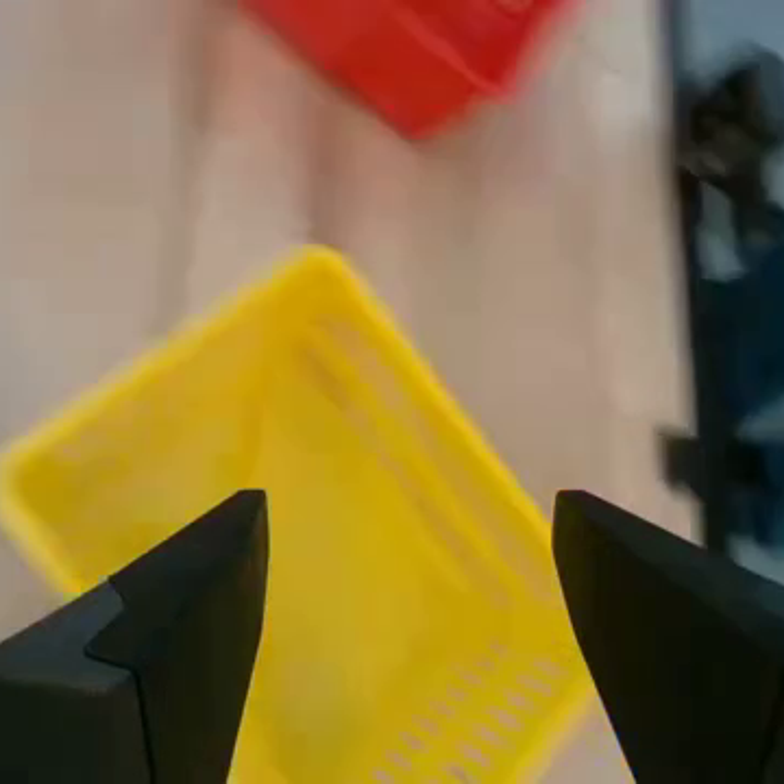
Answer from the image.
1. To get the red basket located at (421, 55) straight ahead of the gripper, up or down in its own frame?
up
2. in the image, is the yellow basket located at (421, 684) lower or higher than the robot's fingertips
Lower.
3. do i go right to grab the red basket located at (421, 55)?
Yes.
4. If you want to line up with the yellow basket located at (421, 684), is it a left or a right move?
right
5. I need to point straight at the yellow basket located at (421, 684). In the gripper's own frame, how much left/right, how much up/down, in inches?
0.6 right and 4.7 down
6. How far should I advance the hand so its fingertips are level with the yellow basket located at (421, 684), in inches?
3.8
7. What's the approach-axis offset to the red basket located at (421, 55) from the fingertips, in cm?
17.5
